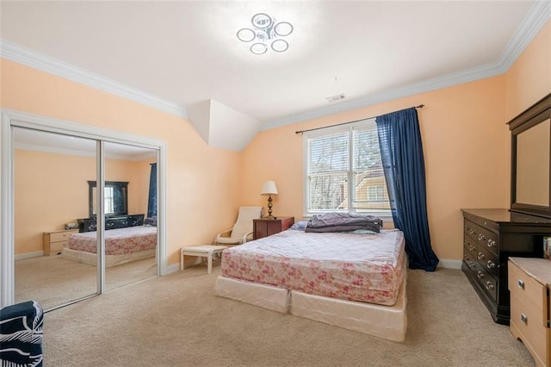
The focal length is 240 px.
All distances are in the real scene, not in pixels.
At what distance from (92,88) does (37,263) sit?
2.13m

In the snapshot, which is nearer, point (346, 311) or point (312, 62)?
point (346, 311)

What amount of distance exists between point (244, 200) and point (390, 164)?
3116 millimetres

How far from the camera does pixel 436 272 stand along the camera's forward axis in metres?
3.28

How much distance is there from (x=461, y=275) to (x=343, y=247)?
180cm

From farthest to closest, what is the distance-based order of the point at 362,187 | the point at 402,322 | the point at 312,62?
1. the point at 362,187
2. the point at 312,62
3. the point at 402,322

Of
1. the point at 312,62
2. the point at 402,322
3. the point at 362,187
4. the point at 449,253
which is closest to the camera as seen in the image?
the point at 402,322

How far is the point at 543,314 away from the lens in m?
1.42

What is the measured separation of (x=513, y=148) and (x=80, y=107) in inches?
206

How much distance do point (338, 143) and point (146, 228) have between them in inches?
139

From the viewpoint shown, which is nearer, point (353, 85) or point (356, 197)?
point (353, 85)

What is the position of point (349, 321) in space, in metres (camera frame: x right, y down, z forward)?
(0.63, 1.18, 2.03)

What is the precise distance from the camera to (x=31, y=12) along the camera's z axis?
6.50ft

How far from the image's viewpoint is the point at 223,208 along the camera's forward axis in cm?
492

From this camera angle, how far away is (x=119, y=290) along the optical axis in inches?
121

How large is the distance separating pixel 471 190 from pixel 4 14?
5.36 m

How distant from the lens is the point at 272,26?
2207 mm

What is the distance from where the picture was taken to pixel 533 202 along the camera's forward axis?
241 centimetres

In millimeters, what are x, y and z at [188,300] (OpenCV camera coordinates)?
(-986, 1329, 2707)

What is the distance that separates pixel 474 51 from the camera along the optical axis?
276 centimetres

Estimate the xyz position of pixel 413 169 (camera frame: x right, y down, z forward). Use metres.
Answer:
(2.07, -0.21, 3.55)

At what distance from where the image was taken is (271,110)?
14.7 feet

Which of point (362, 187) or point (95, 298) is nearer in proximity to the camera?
point (95, 298)
